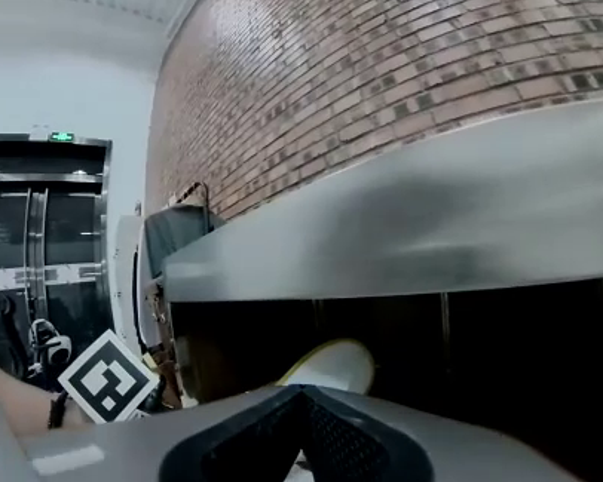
[INFO] pixel column 175, row 192 depth estimate (feet): 6.1
[INFO] pixel column 229, row 131 depth (feet): 4.1
[INFO] which farther pixel column 198, row 83 or pixel column 461, row 197: pixel column 198, row 83
[INFO] viewer distance to pixel column 153, row 104 (feet): 10.2
[INFO] closer to viewer pixel column 143, row 125 vs pixel column 225, row 393: pixel column 225, row 393
[INFO] est. distance pixel column 198, row 83 to pixel column 175, row 192 (feet): 3.2
